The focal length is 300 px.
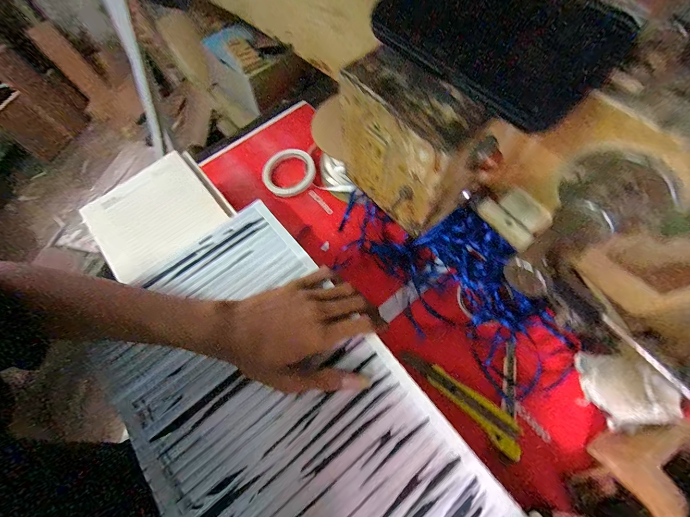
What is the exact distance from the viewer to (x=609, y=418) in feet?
1.180

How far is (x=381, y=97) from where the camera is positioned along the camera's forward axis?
9.11 inches

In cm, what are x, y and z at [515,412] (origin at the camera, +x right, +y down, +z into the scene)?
(22.7, 20.5, 39.8)

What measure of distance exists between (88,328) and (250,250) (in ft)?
0.535

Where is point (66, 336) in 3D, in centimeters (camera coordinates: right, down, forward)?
(-25.3, 7.1, 27.3)

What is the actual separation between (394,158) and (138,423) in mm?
333

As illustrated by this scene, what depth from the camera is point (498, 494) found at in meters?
0.242

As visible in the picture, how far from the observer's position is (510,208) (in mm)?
299

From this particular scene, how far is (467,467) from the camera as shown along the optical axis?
0.819ft

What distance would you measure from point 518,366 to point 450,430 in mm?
226

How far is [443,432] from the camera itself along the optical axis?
0.259 meters

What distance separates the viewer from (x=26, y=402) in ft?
0.853

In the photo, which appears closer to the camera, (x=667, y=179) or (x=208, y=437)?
(x=667, y=179)

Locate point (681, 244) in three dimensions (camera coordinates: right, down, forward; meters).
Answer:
(0.241, -0.010, 0.214)

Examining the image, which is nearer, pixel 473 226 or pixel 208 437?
pixel 208 437

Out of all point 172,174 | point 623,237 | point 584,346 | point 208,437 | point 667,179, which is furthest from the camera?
point 172,174

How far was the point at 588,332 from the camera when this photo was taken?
40.0cm

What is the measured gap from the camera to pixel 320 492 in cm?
24.6

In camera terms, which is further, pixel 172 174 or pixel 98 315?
pixel 172 174

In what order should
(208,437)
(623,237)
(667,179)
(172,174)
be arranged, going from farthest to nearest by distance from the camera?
(172,174) → (208,437) → (623,237) → (667,179)

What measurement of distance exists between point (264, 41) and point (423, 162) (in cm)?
77.8

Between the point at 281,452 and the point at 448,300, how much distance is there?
12.42 inches

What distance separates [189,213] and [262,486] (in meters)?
0.463
